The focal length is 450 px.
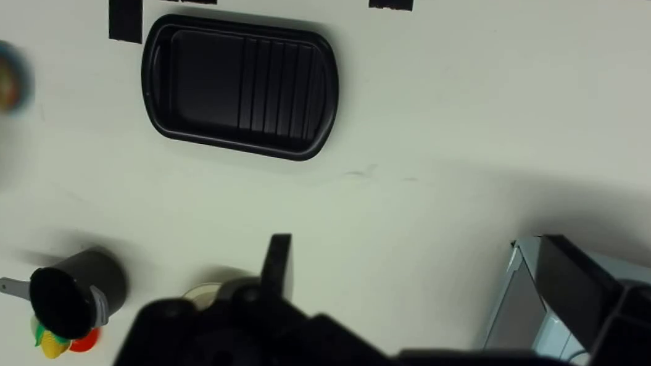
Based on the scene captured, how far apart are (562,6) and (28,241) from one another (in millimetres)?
821

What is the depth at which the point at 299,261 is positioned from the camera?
2.068ft

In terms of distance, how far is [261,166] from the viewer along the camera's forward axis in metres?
0.60

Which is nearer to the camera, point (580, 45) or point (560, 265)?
point (560, 265)

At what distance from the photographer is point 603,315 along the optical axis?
12.3cm

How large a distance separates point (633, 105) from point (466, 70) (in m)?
0.18

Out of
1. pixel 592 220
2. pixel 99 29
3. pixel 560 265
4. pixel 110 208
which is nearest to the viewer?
pixel 560 265

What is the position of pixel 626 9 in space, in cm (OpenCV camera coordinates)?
(30.6, -17.7, 46.8)

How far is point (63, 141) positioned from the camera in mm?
664

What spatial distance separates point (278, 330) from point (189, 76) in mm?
543

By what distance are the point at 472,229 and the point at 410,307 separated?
0.14m

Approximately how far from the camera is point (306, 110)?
0.56m

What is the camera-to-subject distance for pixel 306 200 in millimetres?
604

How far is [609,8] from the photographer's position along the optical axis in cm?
47.1

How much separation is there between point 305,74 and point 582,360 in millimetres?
403

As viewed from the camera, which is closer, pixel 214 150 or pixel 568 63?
pixel 568 63

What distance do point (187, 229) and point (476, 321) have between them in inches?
16.61

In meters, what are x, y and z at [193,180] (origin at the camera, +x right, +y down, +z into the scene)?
(-0.185, -0.003, 0.634)

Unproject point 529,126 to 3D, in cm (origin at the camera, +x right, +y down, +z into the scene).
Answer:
(23.1, -6.4, 51.8)

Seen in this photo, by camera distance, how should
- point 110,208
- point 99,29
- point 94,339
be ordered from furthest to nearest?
point 94,339 > point 110,208 > point 99,29

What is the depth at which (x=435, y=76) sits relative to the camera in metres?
0.53

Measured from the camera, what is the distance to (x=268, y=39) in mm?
543

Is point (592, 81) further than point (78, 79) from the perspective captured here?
No
